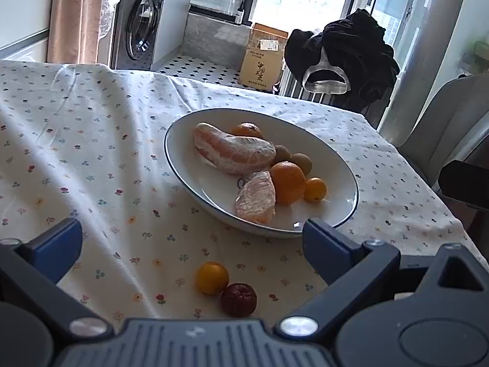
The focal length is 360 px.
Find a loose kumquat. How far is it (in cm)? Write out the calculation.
Pixel: (211, 276)
Edge pixels: (195, 278), (229, 278)
Span in the image = 229 - 195 = 34 px
True span ≈ 2.4 cm
Distance from the camera = focal length · true span / span in the image = 360 · 2.4 / 34 = 25.4 cm
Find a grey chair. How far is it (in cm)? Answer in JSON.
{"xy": [463, 123], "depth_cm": 98.3}
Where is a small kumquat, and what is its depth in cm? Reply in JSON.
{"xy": [315, 190], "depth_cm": 35.7}
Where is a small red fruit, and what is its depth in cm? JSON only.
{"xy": [239, 299], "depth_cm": 23.3}
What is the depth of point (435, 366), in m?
0.04
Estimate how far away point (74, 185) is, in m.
0.32
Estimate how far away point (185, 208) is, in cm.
32.9
